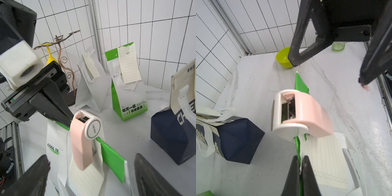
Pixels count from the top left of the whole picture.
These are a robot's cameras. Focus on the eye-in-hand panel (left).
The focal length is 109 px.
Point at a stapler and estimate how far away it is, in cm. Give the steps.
Pixel: (81, 144)
Endpoints: (76, 165), (89, 112)
Size in the image = sqrt((89 - 76)**2 + (165 - 112)**2) = 55 px
Real size ~ 7.0 cm
Depth = focal length * real size / size in the image = 109 * 7.0 / 55 = 13.9 cm
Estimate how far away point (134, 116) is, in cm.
46.8
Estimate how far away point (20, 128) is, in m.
0.608
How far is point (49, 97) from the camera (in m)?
0.166
